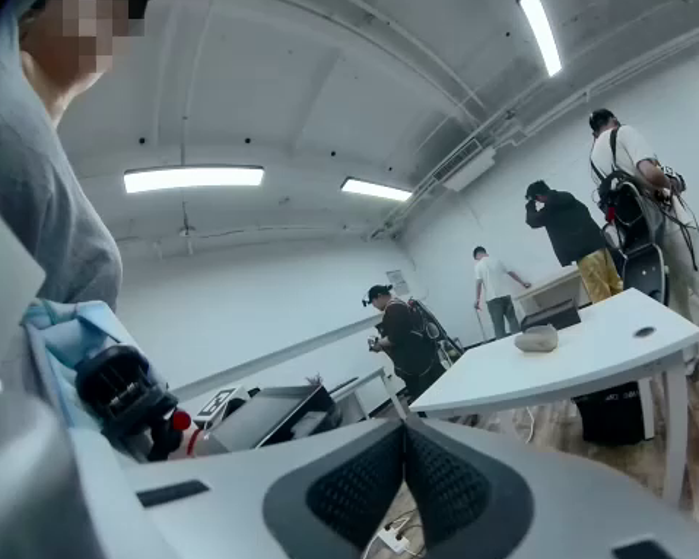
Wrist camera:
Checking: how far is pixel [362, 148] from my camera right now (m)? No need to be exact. about 2.94 m
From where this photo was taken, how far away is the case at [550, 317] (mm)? about 630 mm
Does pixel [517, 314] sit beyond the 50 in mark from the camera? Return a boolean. true
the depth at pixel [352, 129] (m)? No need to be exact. about 2.61 m
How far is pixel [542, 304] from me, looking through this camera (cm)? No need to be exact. about 278 cm
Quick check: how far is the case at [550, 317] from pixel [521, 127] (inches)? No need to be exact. about 132 in
